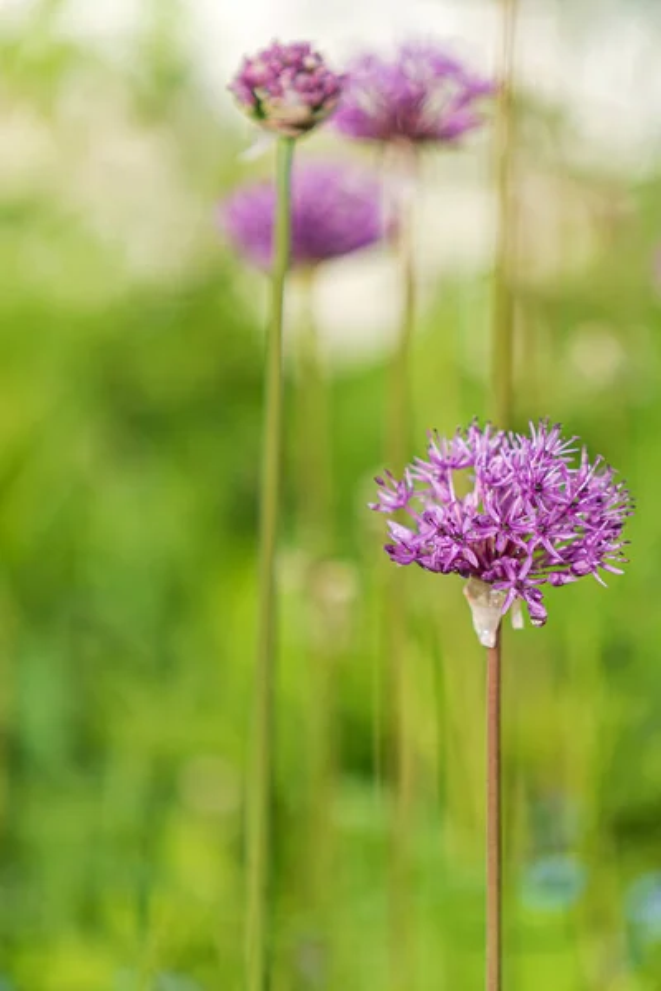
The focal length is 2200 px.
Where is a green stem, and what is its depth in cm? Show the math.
Location: (318, 620)
Edges: (313, 268), (323, 981)
Size in the image = sqrt((323 - 313)^2 + (981 - 268)^2) = 713 px
Physical size: about 37.5 cm
Distance = focal length * physical size / size in the image = 2200 * 37.5 / 713 = 115.7 cm
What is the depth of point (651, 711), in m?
1.30
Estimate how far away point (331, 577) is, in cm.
111.5
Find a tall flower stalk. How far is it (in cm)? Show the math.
Location: (407, 128)
Edges: (400, 986), (413, 42)
Size in the image = sqrt((413 - 400)^2 + (986 - 42)^2) = 944 px
Physical size: about 40.9 cm
Distance = focal length * physical size / size in the image = 2200 * 40.9 / 944 = 95.3 cm
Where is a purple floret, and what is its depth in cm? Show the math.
Location: (509, 514)
Edges: (374, 504), (625, 521)
Size in the image = sqrt((625 - 374)^2 + (521 - 504)^2) = 252 px
Physical size: about 8.0 cm
Distance = focal length * physical size / size in the image = 2200 * 8.0 / 252 = 69.8 cm
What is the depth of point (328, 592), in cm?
110.4
